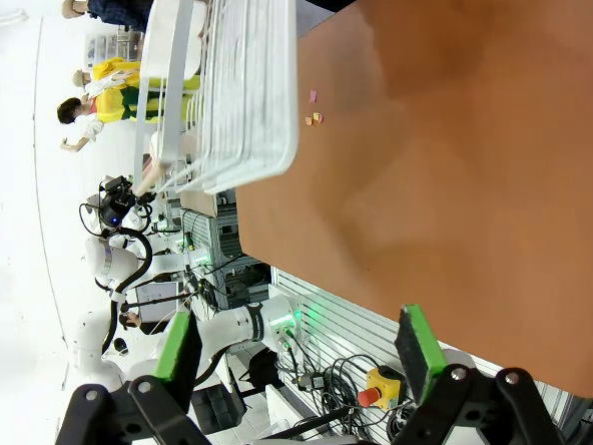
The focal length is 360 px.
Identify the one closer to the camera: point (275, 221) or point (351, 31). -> point (351, 31)
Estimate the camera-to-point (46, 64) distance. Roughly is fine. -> 311 cm
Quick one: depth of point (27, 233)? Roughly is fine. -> 318 cm
